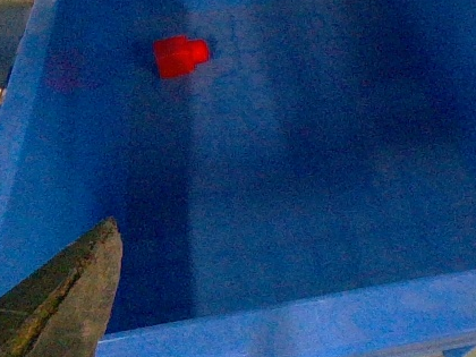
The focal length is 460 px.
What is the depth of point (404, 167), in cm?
41.7
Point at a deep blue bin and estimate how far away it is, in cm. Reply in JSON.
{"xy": [350, 328], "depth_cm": 16.4}
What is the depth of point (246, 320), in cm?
16.5
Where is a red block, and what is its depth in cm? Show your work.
Location: (179, 57)
Edges: (155, 62), (208, 48)
Size in the image = √((208 - 155)² + (62 - 48)²) = 55 px
Physical size ≈ 6.1 cm
Depth = focal length × physical size / size in the image = 460 × 6.1 / 55 = 51.0 cm
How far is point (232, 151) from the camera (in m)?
0.438
